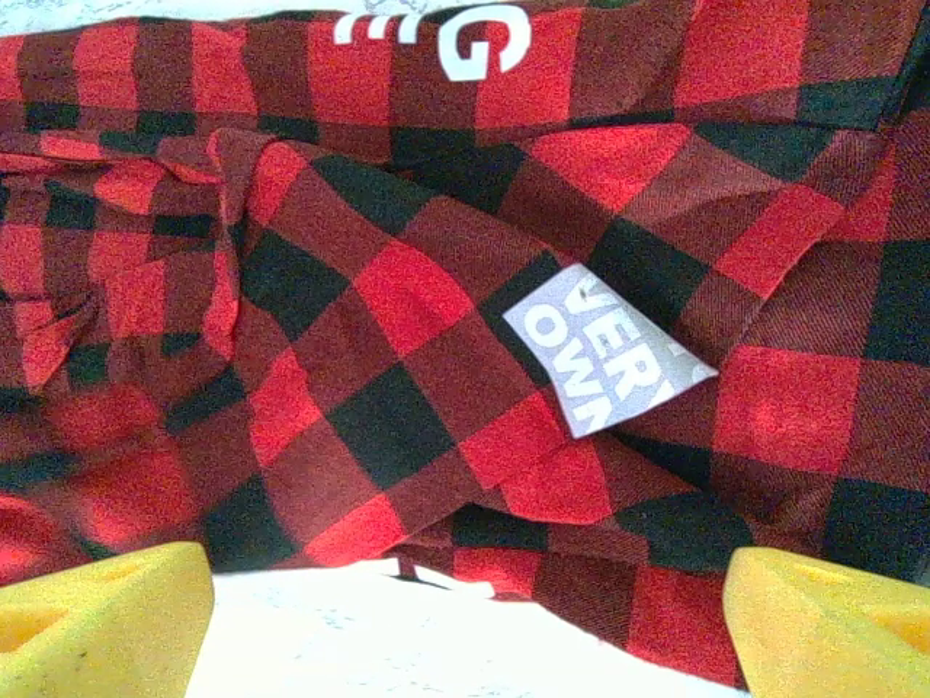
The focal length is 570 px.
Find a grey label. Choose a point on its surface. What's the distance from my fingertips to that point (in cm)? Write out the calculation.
Where the fingertips would meet: at (468, 574), depth ≈ 9.3 cm
Grey label: at (611, 351), depth ≈ 19.9 cm
Forward = object depth − fingertip depth = 19.9 − 9.3 = 10.6 cm
Right of the fingertips ≈ 5.0 cm
Down from the fingertips ≈ -3.7 cm
Straight-line distance = √(forward² + right² + down²) = √(10.6² + 5.0² + (-3.7)²) = 12.3 cm
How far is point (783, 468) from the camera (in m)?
0.19
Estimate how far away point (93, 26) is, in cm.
29.0
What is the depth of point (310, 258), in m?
0.23
